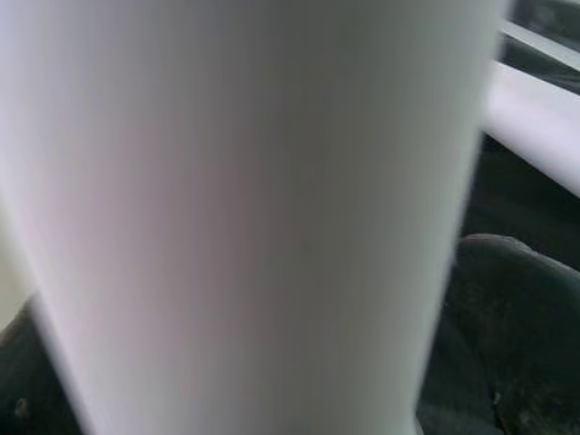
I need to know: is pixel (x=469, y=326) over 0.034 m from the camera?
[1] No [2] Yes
[2] Yes
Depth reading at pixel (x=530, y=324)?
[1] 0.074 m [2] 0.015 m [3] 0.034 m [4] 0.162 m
[1] 0.074 m
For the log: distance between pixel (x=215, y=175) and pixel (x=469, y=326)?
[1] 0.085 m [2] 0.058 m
[2] 0.058 m
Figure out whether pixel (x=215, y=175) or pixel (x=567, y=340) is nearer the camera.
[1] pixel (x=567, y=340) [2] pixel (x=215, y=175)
[2] pixel (x=215, y=175)
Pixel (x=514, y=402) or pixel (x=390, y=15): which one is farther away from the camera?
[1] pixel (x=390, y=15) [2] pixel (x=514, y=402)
[2] pixel (x=514, y=402)
